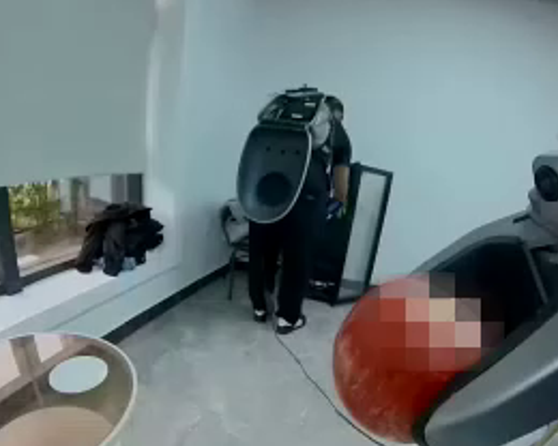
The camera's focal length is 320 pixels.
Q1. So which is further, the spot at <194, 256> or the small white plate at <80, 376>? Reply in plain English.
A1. The farther one is the spot at <194, 256>.

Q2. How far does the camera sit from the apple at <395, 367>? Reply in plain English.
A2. 11cm.

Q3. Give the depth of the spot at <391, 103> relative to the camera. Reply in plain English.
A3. Approximately 246cm.

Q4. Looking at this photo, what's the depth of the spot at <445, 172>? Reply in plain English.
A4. Its depth is about 238cm.

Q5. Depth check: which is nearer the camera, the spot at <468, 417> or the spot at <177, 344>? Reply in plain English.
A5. The spot at <468, 417> is closer to the camera.

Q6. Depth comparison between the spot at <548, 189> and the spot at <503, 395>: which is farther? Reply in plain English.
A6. The spot at <548, 189> sits farther back.

